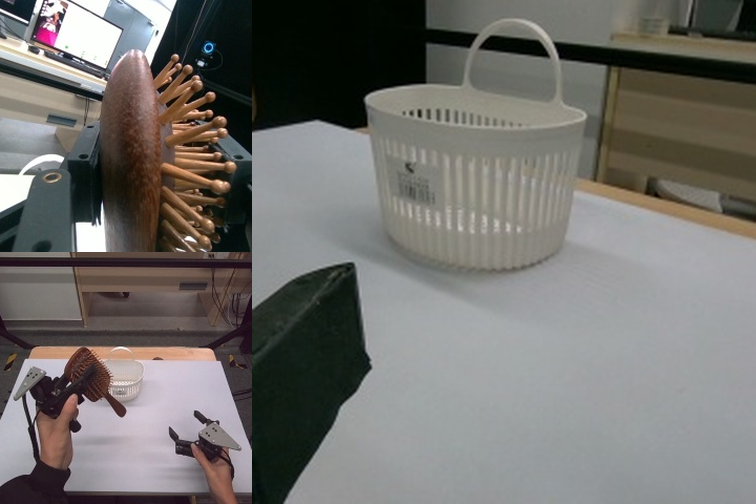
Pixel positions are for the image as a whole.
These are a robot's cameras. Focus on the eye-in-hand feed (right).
**Between the basket at (x=475, y=189) and pixel (x=746, y=166), how far is it?**
Approx. 126.9 cm

**Let me check the distance from pixel (x=603, y=139) to pixel (x=439, y=206).**
Approx. 131.6 cm

**farther from camera: pixel (x=473, y=438) or pixel (x=439, y=206)?**
Pixel (x=439, y=206)

**Pixel (x=473, y=196): more than 50 cm from the lens or not?**
No

**Of pixel (x=471, y=131) and pixel (x=746, y=166), which is a longer way from the camera?**
Pixel (x=746, y=166)

**Give me the depth of the basket at (x=475, y=189).**
Approx. 28.4 cm

**Depth reading at pixel (x=603, y=139)?**
Approx. 150.8 cm

